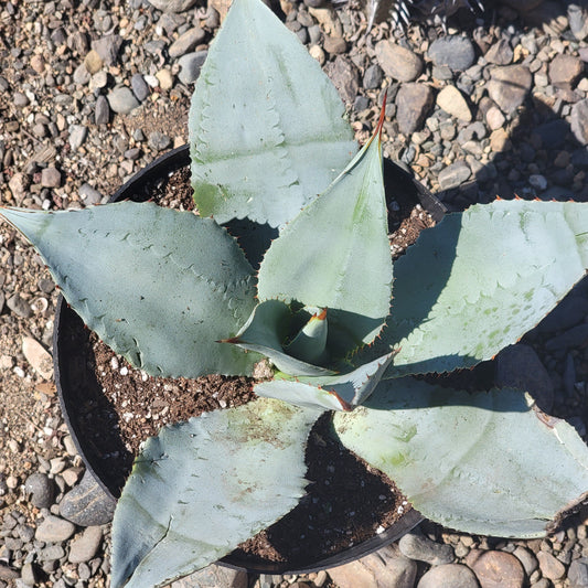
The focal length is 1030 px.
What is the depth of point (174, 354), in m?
0.56
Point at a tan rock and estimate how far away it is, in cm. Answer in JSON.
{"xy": [398, 61], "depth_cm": 79.0}
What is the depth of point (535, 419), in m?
0.57
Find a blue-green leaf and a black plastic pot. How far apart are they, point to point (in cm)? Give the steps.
Blue-green leaf: pixel (339, 249), depth ≈ 54.5 cm
Black plastic pot: pixel (79, 391), depth ≈ 67.1 cm
Gap in the image plane ≈ 18.4 cm
Depth gap = 67.1 − 54.5 = 12.6 cm
Straight-line distance = √(gap in the image plane² + depth gap²) = √(18.4² + 12.6²) = 22.3 cm
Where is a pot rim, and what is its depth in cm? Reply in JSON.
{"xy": [238, 562], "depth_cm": 65.2}
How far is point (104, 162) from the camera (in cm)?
78.3
